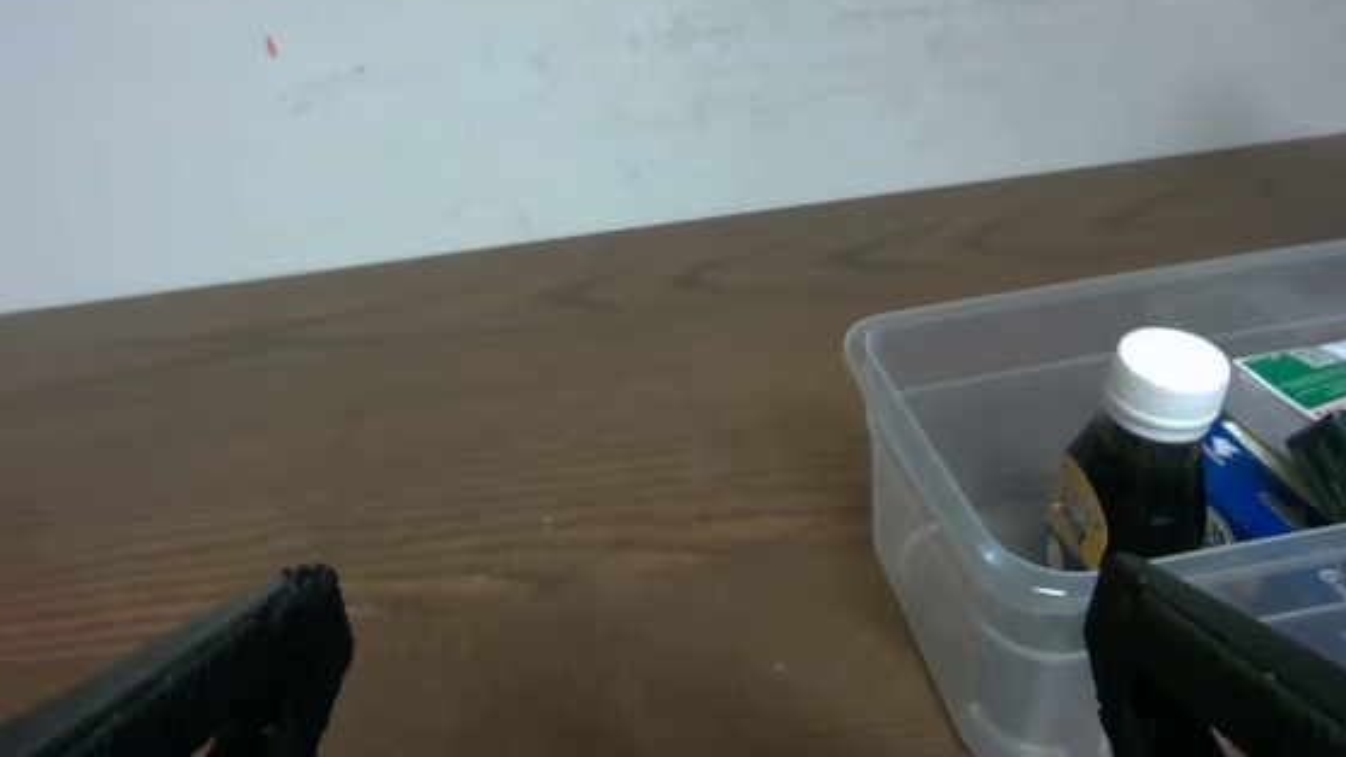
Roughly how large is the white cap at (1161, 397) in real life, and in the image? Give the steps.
Real span ≈ 3.2 cm
Edges: (1149, 436), (1183, 333)
Span in pixels = sqrt((1183 - 1149)^2 + (436 - 333)^2) = 108 px
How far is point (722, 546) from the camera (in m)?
0.327
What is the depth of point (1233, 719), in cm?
6.3
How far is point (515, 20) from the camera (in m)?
0.534
